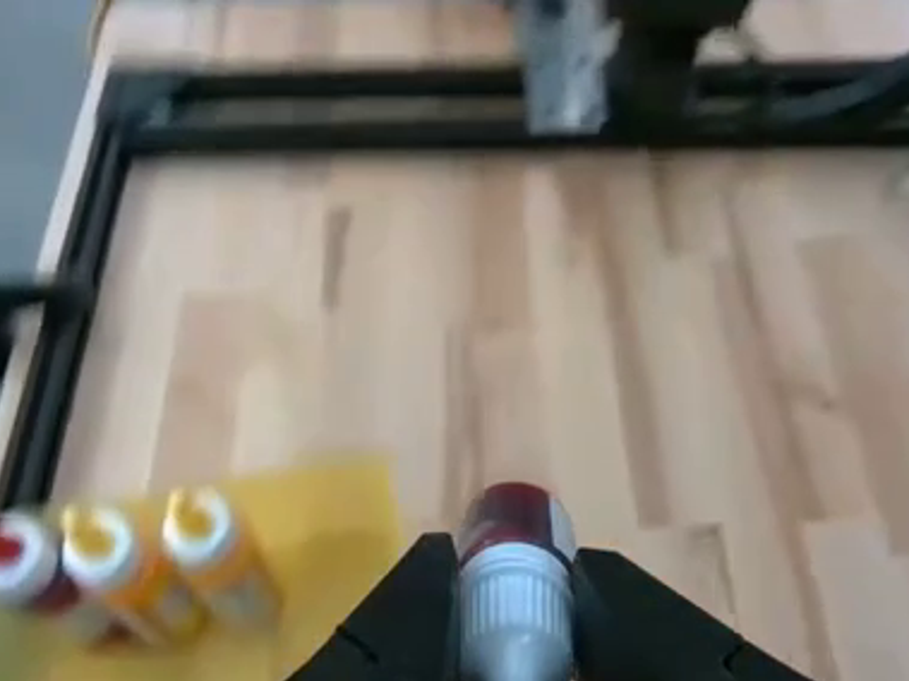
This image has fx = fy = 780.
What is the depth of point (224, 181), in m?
0.52
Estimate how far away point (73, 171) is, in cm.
51.1
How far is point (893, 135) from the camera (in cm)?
53.7
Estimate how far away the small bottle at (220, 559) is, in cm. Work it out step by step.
Actual size ≈ 2.9 cm
Opposite edges: (186, 581), (249, 542)
Size in pixels = sqrt((249 - 186)^2 + (581 - 542)^2) = 74 px
Depth = focal length * actual size / size in pixels = 780 * 2.9 / 74 = 30.6 cm
